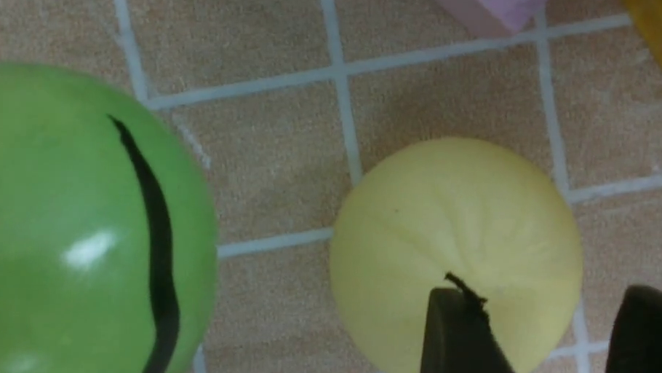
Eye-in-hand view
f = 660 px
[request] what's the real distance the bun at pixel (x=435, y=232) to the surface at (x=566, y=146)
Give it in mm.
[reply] 52
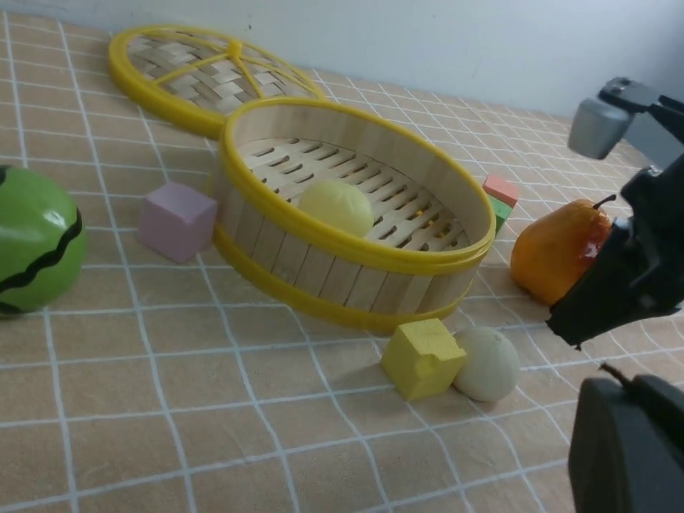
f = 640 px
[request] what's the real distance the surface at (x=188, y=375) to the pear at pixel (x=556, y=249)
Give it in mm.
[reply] 313
